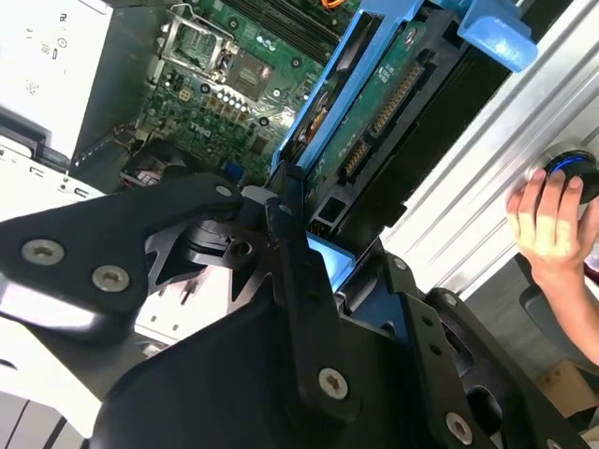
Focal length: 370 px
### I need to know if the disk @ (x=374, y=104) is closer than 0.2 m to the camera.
yep

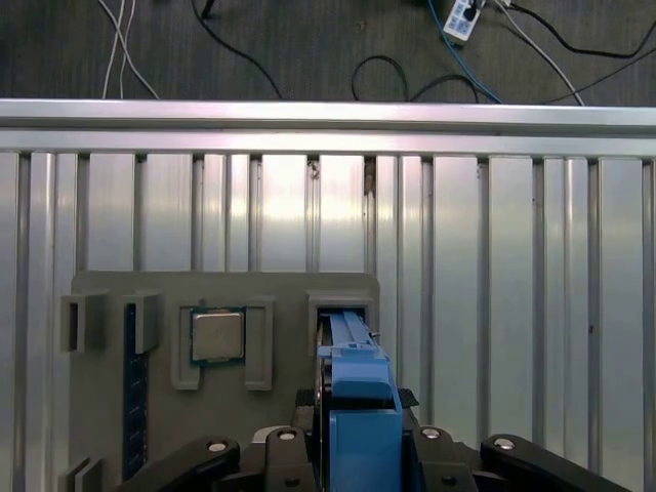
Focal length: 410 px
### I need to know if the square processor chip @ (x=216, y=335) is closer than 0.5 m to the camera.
yep

